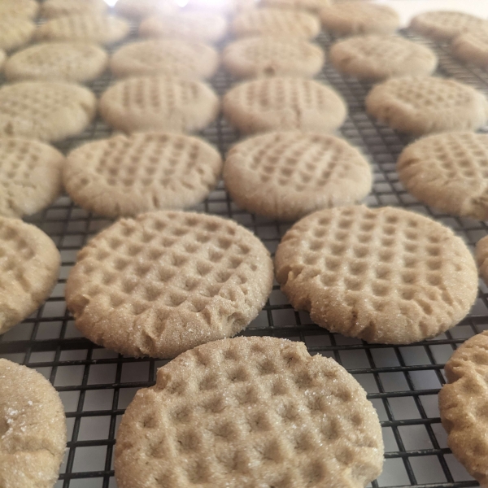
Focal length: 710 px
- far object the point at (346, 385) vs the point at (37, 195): The point at (37, 195).
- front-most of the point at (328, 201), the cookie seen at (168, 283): The cookie seen at (168, 283).
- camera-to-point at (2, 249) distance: 228 mm.
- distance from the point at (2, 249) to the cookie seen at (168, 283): 57 mm.
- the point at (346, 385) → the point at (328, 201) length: 82 mm.
